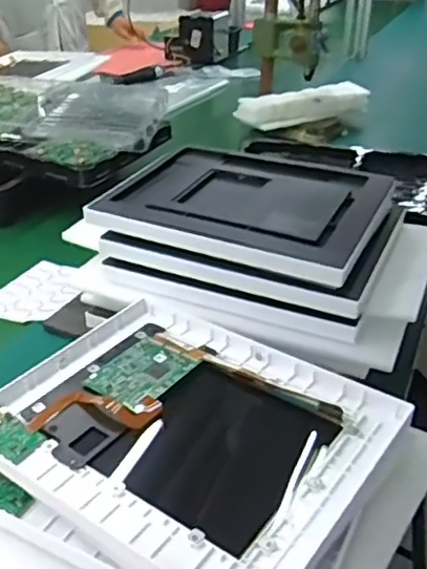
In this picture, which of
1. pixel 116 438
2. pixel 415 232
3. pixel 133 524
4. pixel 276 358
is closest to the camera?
pixel 133 524

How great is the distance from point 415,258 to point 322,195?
130 millimetres

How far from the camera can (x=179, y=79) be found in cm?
196.8

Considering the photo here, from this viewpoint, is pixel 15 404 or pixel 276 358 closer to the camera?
pixel 15 404

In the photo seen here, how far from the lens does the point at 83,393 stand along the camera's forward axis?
57.6 centimetres

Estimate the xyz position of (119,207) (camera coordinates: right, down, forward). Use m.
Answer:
(-0.109, -0.089, 0.735)

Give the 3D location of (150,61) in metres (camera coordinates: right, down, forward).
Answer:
(-0.187, -0.659, 1.906)

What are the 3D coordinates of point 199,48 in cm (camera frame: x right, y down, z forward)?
(-4.6, -76.5, 210.7)

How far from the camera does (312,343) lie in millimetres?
670

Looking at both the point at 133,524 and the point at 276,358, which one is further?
the point at 276,358

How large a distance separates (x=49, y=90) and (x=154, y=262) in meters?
0.748

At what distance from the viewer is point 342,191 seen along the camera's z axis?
785 millimetres

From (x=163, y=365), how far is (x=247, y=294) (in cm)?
13.6

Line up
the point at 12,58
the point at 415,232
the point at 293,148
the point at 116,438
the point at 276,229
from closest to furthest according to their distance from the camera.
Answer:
1. the point at 116,438
2. the point at 276,229
3. the point at 415,232
4. the point at 293,148
5. the point at 12,58

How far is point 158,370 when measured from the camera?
1.961 feet

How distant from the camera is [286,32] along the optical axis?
1455mm

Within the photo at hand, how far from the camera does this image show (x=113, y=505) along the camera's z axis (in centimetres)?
46.8

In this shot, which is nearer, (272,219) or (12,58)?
(272,219)

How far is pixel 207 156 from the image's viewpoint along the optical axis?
90.3cm

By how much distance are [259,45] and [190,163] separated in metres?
0.727

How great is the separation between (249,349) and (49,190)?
0.544 meters

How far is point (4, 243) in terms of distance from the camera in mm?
995

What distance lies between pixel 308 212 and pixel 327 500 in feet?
1.140
